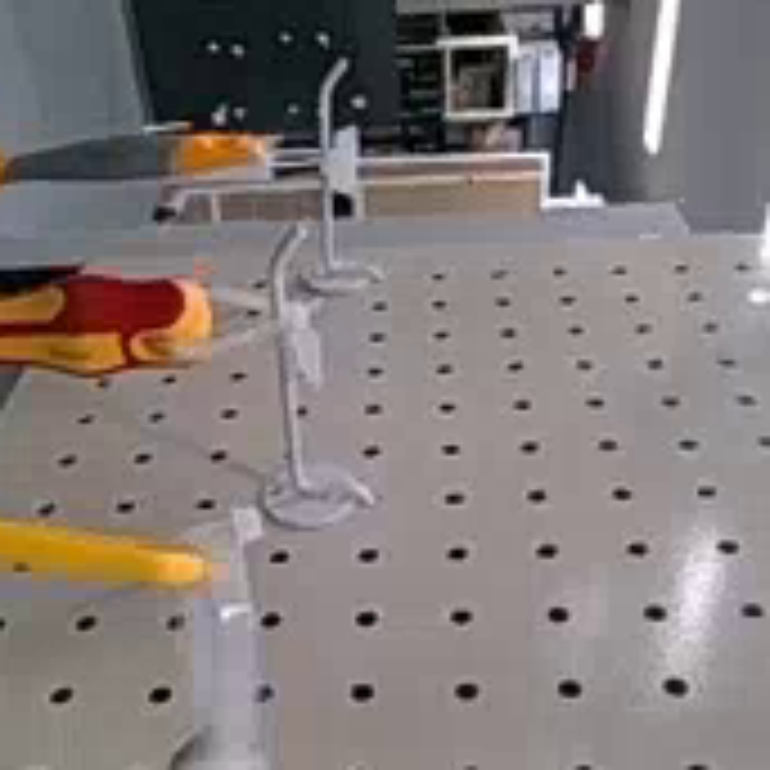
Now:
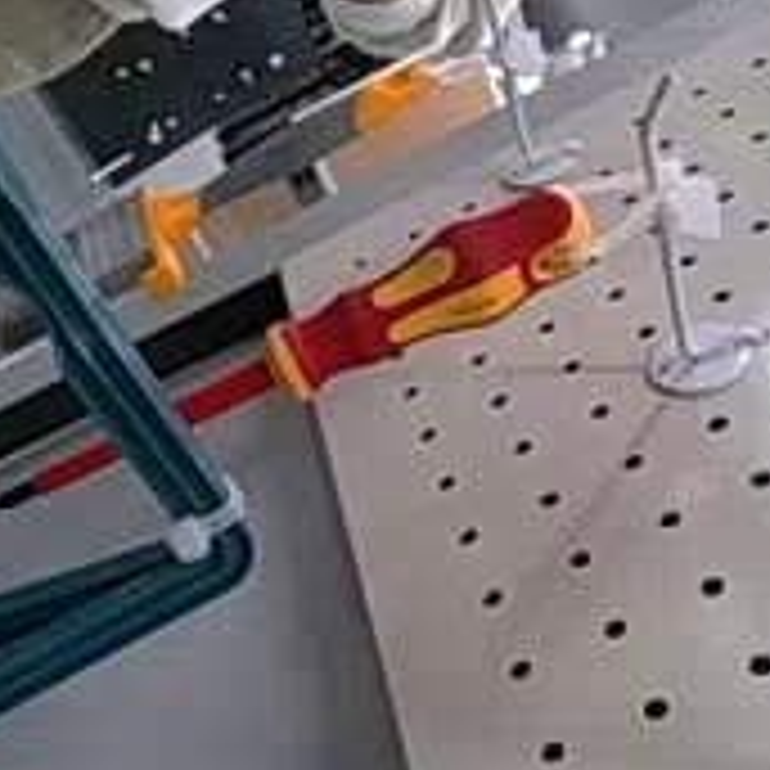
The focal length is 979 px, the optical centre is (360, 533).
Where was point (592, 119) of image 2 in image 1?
[411, 258]
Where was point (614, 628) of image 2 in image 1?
[61, 694]
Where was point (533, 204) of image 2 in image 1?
[159, 289]
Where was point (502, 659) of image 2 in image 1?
out of view
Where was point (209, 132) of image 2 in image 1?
[269, 136]
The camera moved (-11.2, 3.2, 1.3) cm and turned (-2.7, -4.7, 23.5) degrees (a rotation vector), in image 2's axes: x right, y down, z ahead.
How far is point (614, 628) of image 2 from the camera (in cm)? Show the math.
Same point in image 1: (61, 694)
Lens distortion: small
Corrected for the turn = (61, 694) rotated by (2.7, 4.7, -23.5) degrees = (224, 732)
Shift in x = 224 - 614 = -390 px
Pixels from centre = 224 - 360 = -136 px
Depth = (focal length * move right - pixels from centre * move ahead) / shift = (979 * (-11.2) - (-136) * 1.3) / (-390) = (-10964.8 - (-176.8)) / (-390) = -10788 / (-390) = 27.7 cm
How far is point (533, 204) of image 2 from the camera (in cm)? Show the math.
Same point in image 1: (159, 289)
Lens distortion: small
Corrected for the turn = (159, 289) rotated by (2.7, 4.7, -23.5) degrees = (149, 329)
Shift in x = 149 - 533 = -384 px
Pixels from centre = 149 - 360 = -211 px
Depth = (focal length * move right - pixels from centre * move ahead) / shift = (979 * (-11.2) - (-211) * 1.3) / (-384) = (-10964.8 - (-274.3)) / (-384) = -10690.5 / (-384) = 27.8 cm
